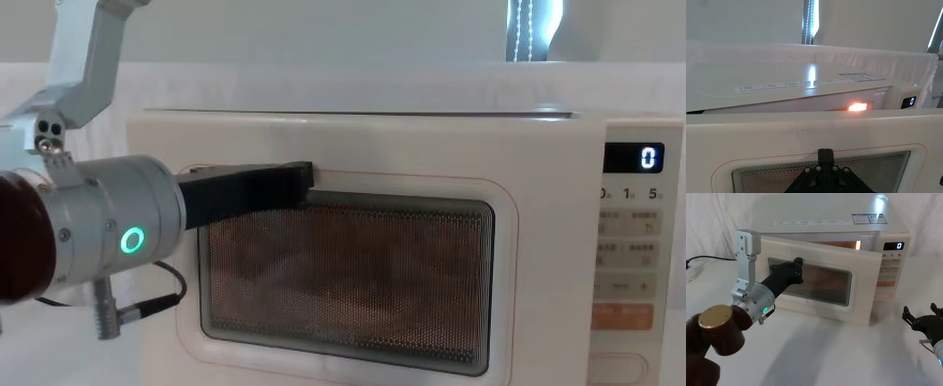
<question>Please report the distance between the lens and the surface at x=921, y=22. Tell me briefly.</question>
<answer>Approximately 48.0 in.</answer>
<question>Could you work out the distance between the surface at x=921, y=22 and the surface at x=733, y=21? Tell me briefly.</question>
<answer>Straight line: 51.8 in.</answer>
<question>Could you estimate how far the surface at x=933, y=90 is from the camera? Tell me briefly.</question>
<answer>Maybe 54.9 in.</answer>
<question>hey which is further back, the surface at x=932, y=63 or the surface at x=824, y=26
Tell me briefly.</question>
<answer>the surface at x=932, y=63</answer>
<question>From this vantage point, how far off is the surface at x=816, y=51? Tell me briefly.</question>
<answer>Its depth is about 23.1 in.</answer>
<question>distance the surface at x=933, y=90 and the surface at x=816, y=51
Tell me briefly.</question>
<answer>Looks like 52.1 in.</answer>
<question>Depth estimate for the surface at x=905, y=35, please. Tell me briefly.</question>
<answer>The depth is 46.1 in.</answer>
